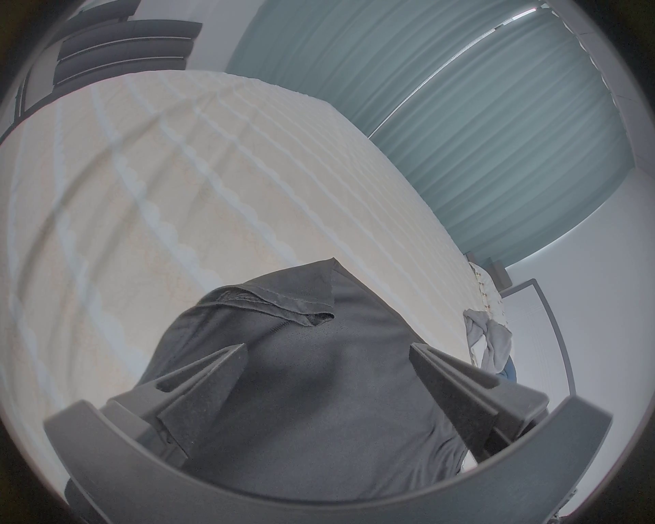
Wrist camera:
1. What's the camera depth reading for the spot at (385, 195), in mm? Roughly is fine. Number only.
484
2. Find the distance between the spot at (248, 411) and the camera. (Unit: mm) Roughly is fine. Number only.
88
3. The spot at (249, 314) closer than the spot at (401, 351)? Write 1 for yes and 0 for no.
1
